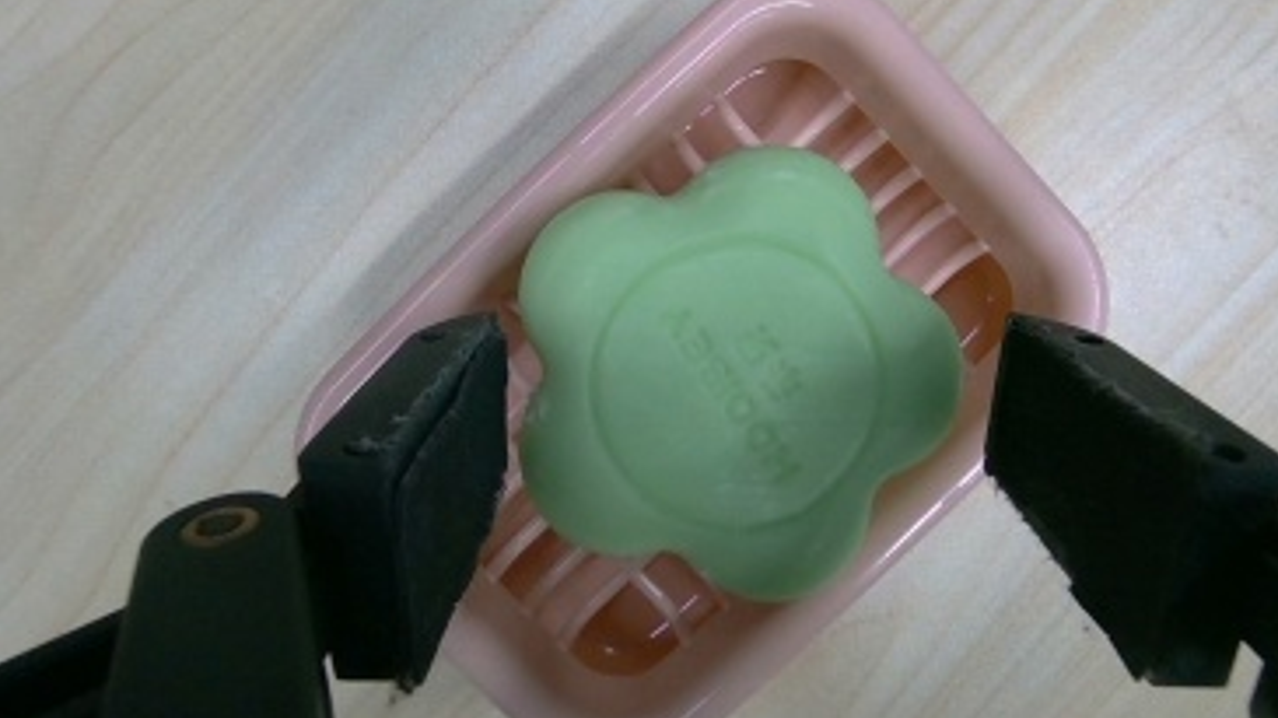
true width of the green flower-shaped soap	5.6cm.
Distance (the small pink slatted basket near column 603, row 642, the green flower-shaped soap near column 751, row 387)	6.9cm.
the green flower-shaped soap/the small pink slatted basket farther from lens	The small pink slatted basket.
